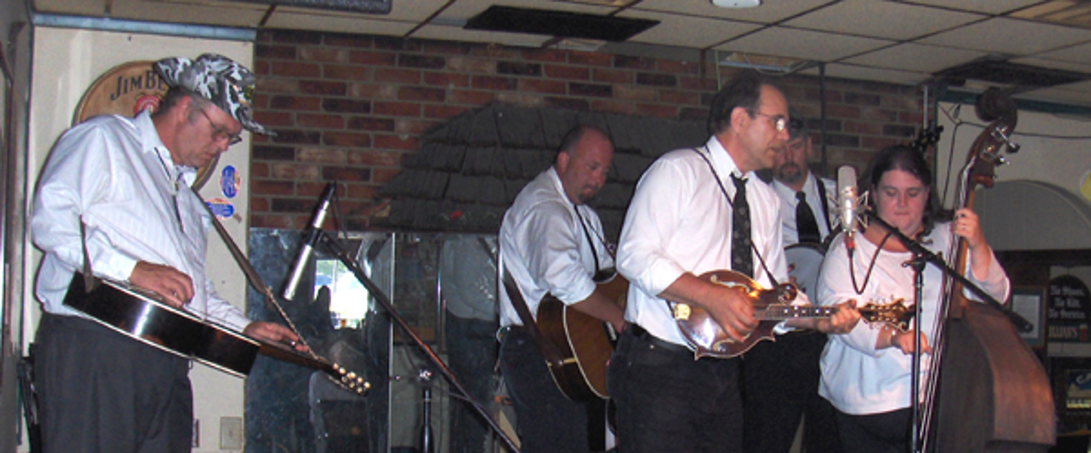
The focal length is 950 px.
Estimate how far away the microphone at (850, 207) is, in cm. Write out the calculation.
Opposite edges: (849, 165), (849, 250)
True size across the view ~ 23.9 cm
Size in the image = 250 - 165 = 85 px
Depth = focal length * true size / size in the image = 950 * 23.9 / 85 = 267.1 cm
